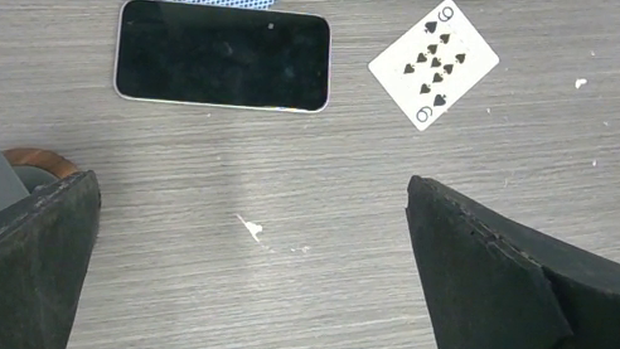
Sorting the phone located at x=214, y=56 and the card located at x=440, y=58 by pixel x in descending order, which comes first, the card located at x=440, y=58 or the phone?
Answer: the card
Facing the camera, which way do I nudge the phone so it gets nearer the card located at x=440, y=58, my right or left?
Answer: left
